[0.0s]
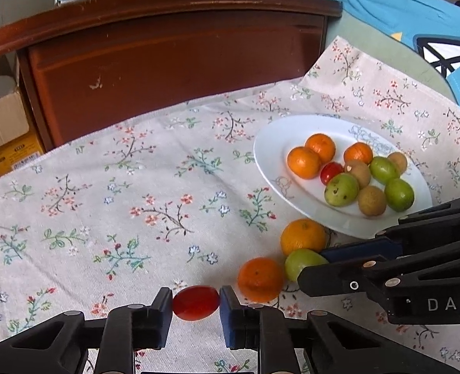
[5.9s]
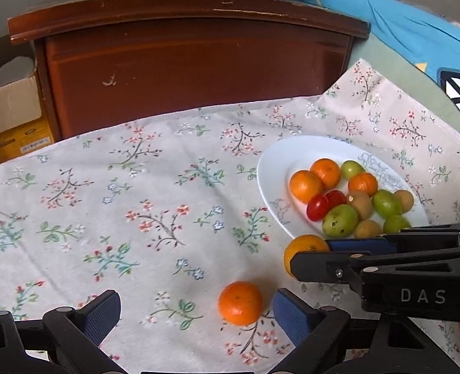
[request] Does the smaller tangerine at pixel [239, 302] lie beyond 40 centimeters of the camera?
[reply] No.
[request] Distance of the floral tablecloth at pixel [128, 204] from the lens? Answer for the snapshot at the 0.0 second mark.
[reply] The camera is 24.6 centimeters from the floral tablecloth at pixel [128, 204].
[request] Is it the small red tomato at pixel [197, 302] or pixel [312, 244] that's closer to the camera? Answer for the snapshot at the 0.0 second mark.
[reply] The closer one is the small red tomato at pixel [197, 302].
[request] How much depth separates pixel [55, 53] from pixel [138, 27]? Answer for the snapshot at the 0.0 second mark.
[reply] 3.7 centimeters more distance.
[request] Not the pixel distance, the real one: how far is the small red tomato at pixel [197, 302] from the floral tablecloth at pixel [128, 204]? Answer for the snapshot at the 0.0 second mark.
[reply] ~13.6 centimeters
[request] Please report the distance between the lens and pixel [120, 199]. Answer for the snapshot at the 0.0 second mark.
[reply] I'd estimate 25.0 centimeters.
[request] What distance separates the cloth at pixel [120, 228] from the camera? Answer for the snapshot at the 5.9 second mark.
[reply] 23.0 centimeters, roughly.
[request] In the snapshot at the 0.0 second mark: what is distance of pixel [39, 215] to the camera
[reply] Looks like 22.8 centimeters.
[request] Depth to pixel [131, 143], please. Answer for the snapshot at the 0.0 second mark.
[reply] Estimated at 31.0 centimeters.
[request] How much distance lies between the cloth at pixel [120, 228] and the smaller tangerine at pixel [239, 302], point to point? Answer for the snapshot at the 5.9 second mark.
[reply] Roughly 12.1 centimeters.
